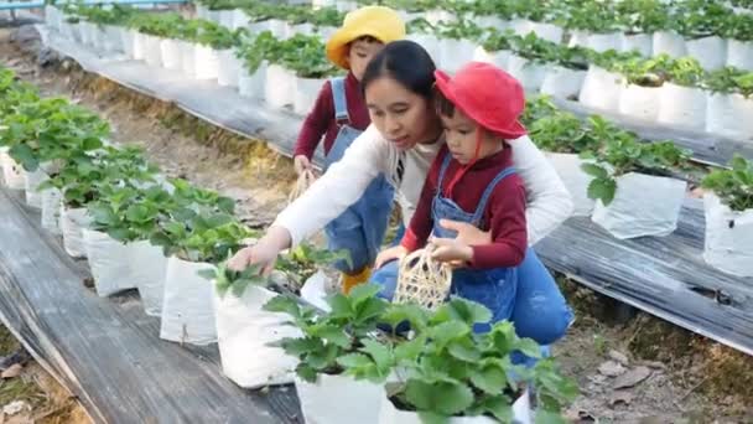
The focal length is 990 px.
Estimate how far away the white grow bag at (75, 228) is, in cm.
423.4
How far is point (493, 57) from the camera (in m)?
7.496
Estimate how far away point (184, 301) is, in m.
3.270
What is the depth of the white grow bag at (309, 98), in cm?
677.7
